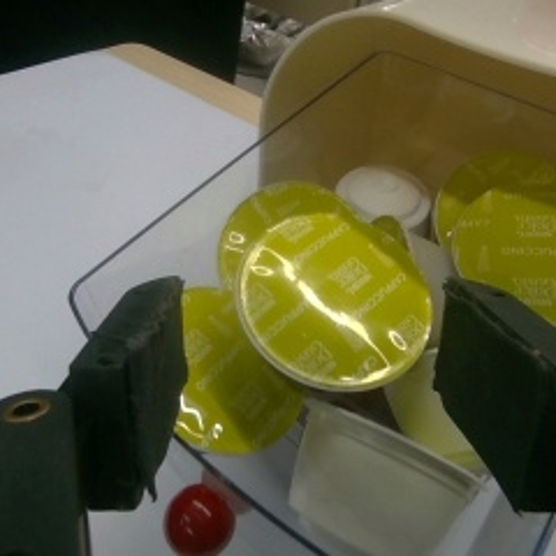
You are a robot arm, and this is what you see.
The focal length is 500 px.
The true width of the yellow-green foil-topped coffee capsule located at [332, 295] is 5 centimeters.
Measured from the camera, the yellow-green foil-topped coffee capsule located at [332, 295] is 13 centimeters away.
